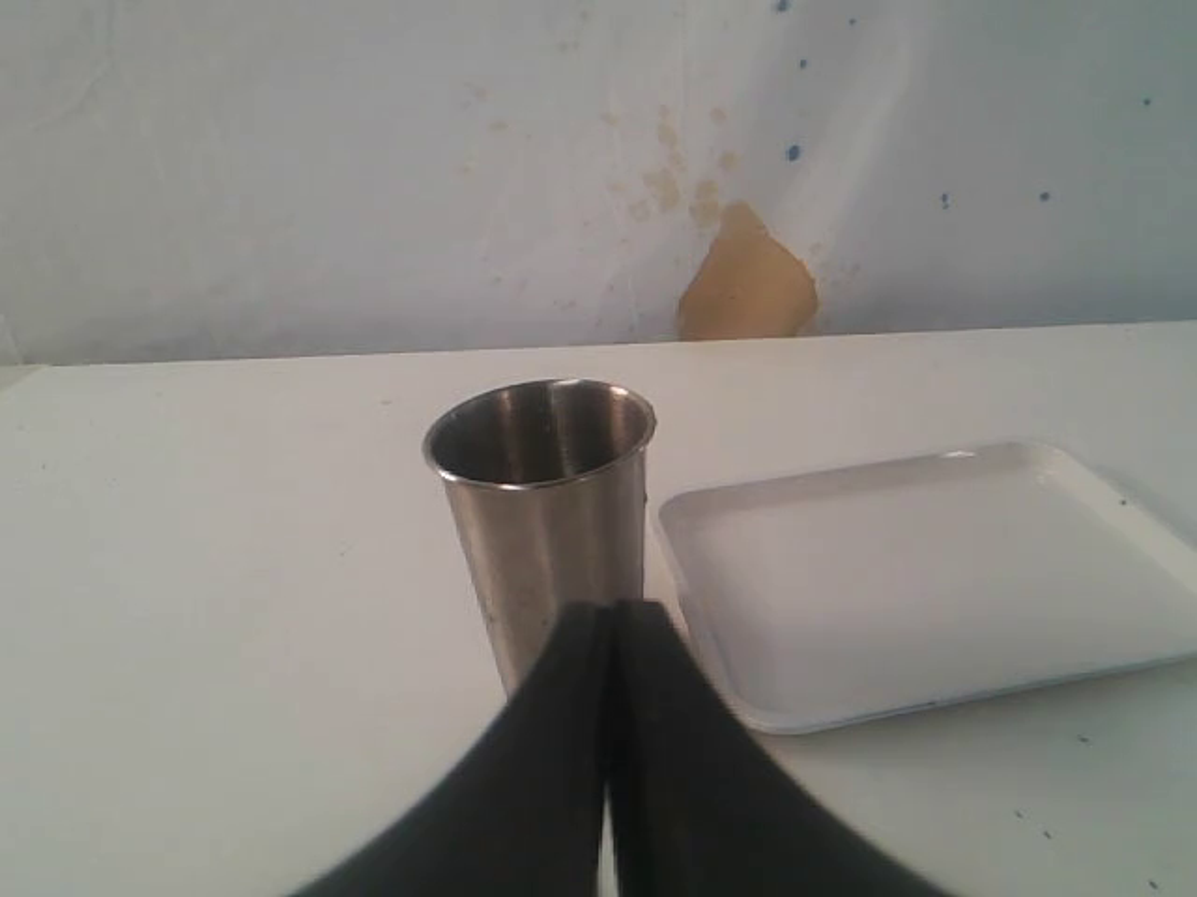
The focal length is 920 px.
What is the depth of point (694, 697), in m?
0.090
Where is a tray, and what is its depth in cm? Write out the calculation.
Position in the image: (911, 583)
Opposite edges: (688, 622), (1181, 540)
Span in the image = √((1181 − 688)² + (622 − 540)²) = 500 px
Real span ≈ 23.1 cm
Distance from the camera = focal length × real span / span in the image = 920 × 23.1 / 500 = 42.5 cm
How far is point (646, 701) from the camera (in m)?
0.089
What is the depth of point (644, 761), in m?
0.080
